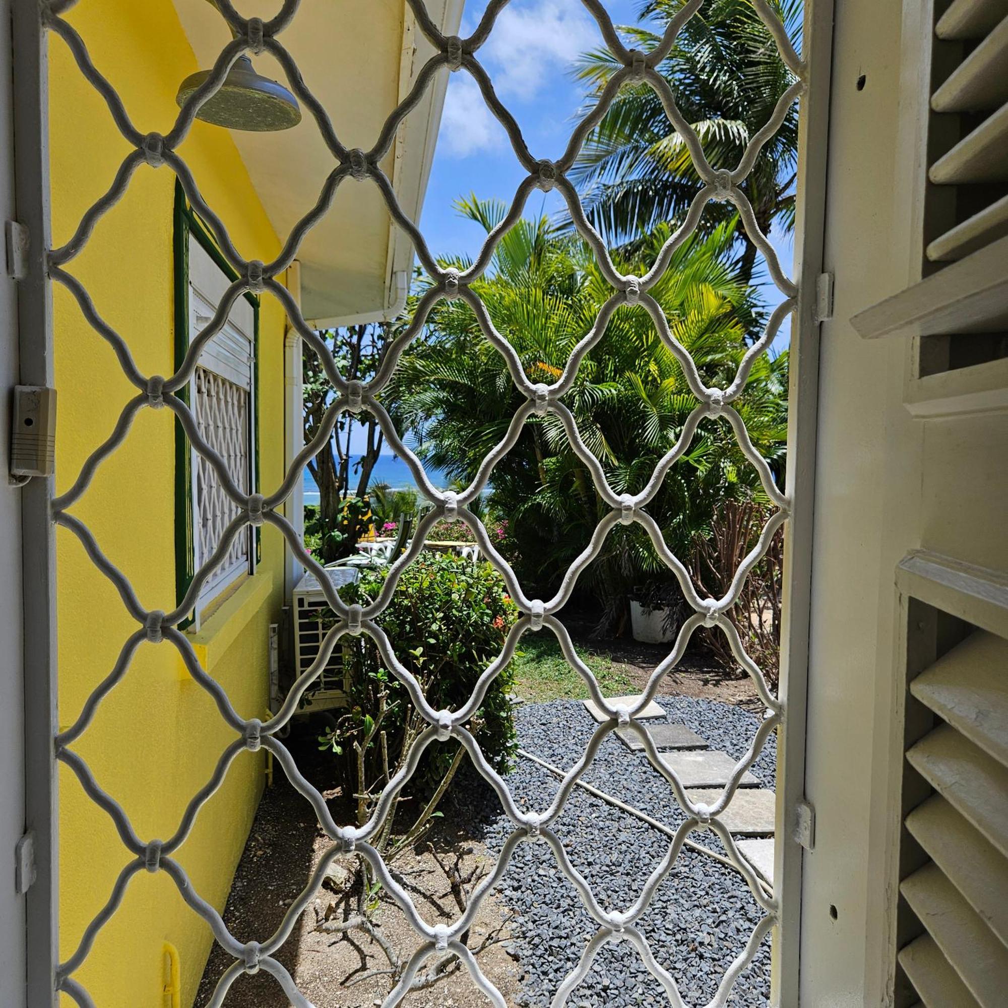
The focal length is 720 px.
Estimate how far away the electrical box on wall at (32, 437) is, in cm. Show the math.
Endpoints: (35, 386), (31, 477)
True size ≈ 8.8 cm
Apparent size = √((35 − 31)² + (477 − 386)²) = 91 px
Depth = focal length × true size / apparent size = 720 × 8.8 / 91 = 69.6 cm
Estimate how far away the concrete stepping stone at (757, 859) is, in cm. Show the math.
Endpoints: (769, 837), (769, 885)
True size ≈ 18.8 cm
Apparent size = 885 − 837 = 48 px
Depth = focal length × true size / apparent size = 720 × 18.8 / 48 = 282.0 cm
